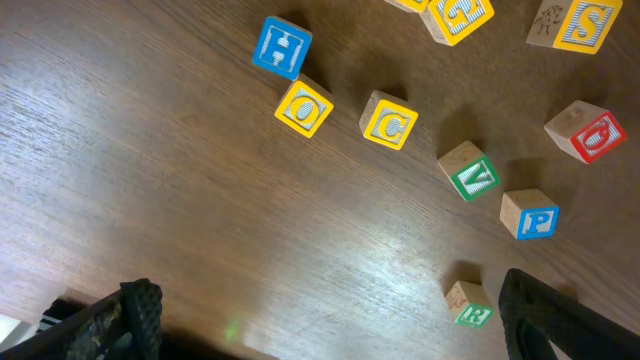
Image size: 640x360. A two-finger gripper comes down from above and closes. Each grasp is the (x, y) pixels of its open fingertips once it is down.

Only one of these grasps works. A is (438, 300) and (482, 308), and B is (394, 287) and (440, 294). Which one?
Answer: A

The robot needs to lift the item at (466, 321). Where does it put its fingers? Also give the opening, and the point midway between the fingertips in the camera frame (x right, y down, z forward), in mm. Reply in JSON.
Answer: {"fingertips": [[441, 294], [486, 300]], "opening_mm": 50, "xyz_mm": [150, 122, 338]}

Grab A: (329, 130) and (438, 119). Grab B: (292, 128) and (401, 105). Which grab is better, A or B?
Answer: A

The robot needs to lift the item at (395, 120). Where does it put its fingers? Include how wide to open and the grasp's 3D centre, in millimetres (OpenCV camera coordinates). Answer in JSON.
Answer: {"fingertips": [[351, 101], [415, 126]], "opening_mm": 54, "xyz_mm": [48, -51, 246]}

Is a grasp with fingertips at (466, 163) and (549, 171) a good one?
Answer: No

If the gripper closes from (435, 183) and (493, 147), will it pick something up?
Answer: Yes

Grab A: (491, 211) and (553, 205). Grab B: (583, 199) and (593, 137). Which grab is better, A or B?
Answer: A

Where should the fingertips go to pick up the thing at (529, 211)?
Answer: [[506, 233], [543, 181]]

